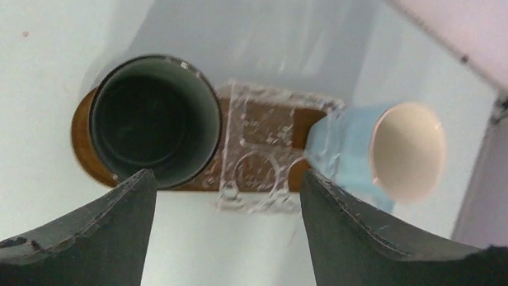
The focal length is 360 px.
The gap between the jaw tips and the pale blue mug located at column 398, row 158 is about 20.7cm.
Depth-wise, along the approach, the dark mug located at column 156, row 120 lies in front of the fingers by 13.1cm.
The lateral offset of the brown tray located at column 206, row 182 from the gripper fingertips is 2.0cm to the left.
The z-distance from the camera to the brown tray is 33.5cm.
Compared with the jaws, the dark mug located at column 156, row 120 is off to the left.
